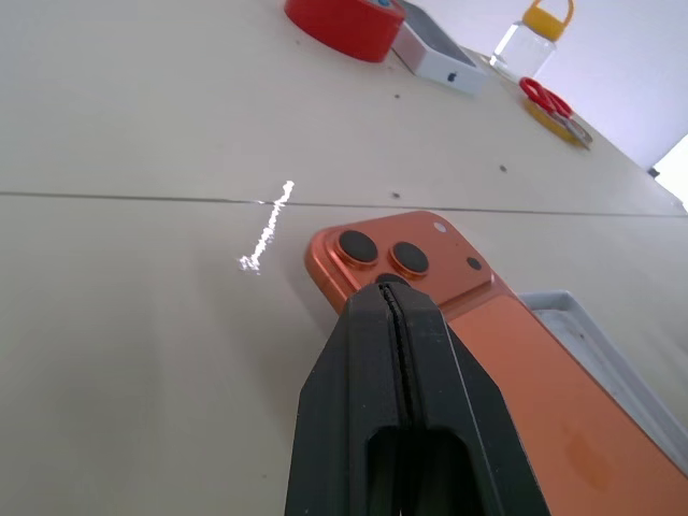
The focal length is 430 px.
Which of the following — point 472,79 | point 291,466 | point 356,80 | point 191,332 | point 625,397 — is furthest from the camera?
point 472,79

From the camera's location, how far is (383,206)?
0.23 meters

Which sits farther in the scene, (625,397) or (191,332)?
(625,397)

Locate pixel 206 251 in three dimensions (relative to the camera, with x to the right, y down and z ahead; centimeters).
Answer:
(-5.0, -0.4, 15.4)

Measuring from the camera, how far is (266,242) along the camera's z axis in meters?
0.17

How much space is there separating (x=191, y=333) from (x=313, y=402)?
77mm

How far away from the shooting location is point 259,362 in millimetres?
131

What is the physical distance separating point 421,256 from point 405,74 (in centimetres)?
31.8

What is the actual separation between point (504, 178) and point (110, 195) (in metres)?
0.29

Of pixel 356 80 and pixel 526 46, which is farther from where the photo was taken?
pixel 526 46

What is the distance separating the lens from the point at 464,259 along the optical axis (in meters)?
0.18

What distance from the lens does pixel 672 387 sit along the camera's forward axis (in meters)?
0.24

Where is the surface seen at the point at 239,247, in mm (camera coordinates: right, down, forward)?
(-40, -5, 162)

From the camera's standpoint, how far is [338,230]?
0.15 m

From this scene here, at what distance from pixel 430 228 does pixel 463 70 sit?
34.6 centimetres

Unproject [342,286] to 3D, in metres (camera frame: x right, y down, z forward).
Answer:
(-0.001, 0.008, 0.134)

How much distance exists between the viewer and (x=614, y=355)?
219 mm

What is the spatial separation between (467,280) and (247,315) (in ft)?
0.28

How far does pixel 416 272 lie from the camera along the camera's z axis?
0.15 meters

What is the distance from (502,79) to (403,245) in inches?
23.69

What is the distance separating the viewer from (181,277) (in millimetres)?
141

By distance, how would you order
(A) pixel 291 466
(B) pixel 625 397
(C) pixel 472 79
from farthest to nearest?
(C) pixel 472 79, (B) pixel 625 397, (A) pixel 291 466

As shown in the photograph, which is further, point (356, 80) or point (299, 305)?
point (356, 80)
